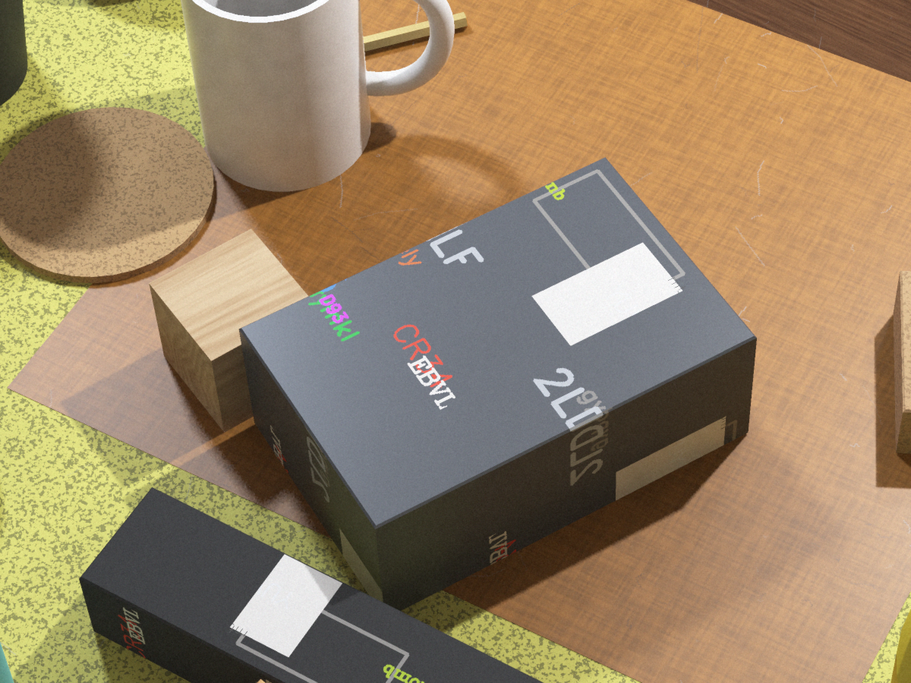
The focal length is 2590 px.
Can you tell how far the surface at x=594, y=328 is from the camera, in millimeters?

931 millimetres.

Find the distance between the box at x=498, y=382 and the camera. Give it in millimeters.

918 millimetres.

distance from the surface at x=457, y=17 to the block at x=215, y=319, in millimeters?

214 millimetres.

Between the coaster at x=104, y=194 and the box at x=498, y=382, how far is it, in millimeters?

221 millimetres.

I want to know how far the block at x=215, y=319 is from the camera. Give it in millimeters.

959 millimetres.

